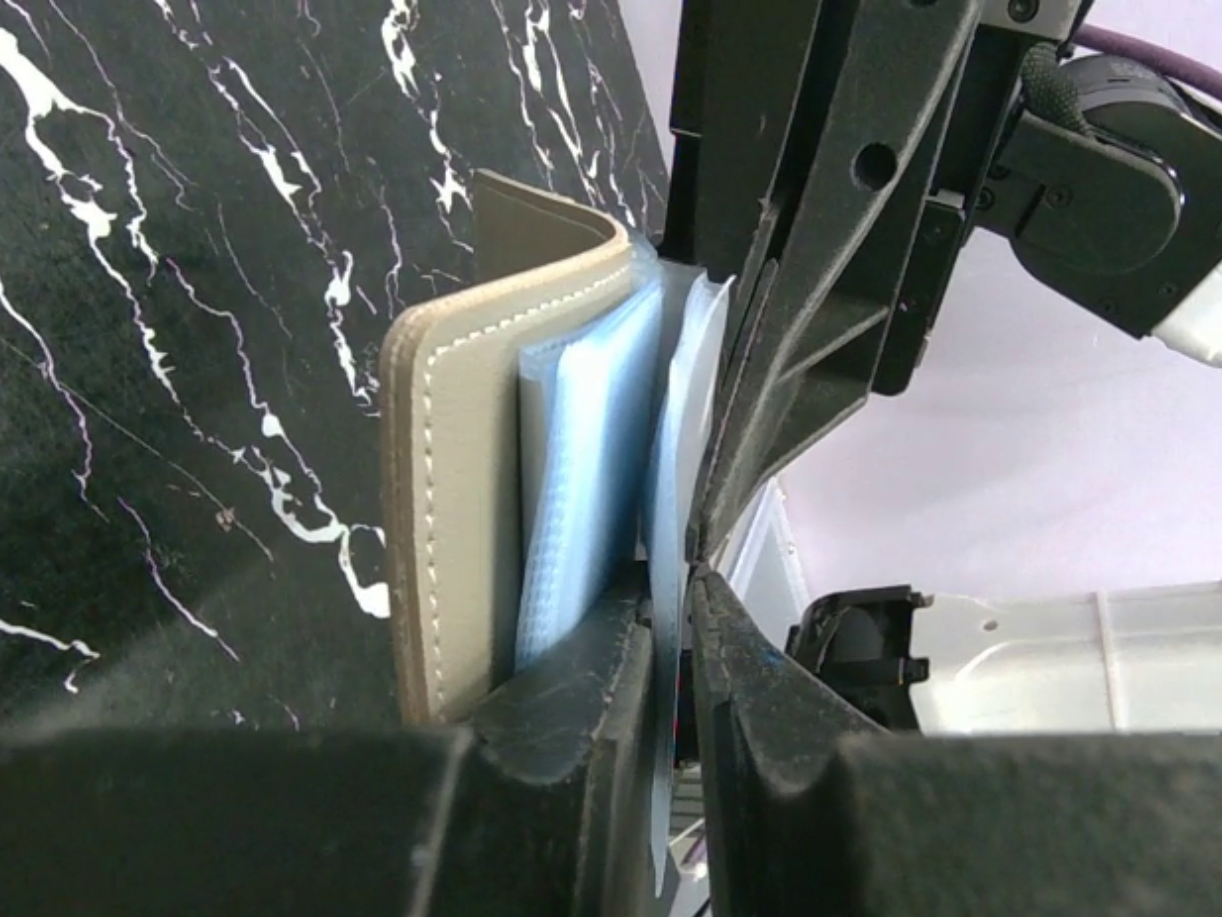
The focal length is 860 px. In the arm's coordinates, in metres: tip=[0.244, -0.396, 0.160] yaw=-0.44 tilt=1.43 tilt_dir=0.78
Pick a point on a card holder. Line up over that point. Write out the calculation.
Card holder: at (466, 365)
Going straight down, the gripper lands at: (108, 627)
Gap right in the image: about -0.075 m (as if seen from straight overhead; perspective puts the point's pixel right of the landing spot)
Gap up in the image: about 0.006 m
Image right, in the arm's axes = (cos(yaw), sin(yaw)) = (cos(-0.44), sin(-0.44)) = (0.905, -0.426)
Image up, in the arm's axes = (-sin(yaw), cos(yaw)) = (0.426, 0.905)
Move = gap right * image right + gap up * image up = -0.075 * (0.905, -0.426) + 0.006 * (0.426, 0.905) = (-0.065, 0.037) m
New position = tip + move = (0.244, -0.396) + (-0.065, 0.037) = (0.179, -0.359) m
Length of the move = sqrt((-0.065)^2 + 0.037^2) = 0.075 m
Lined up already (within 0.02 m)? 0.075 >= 0.02, so no
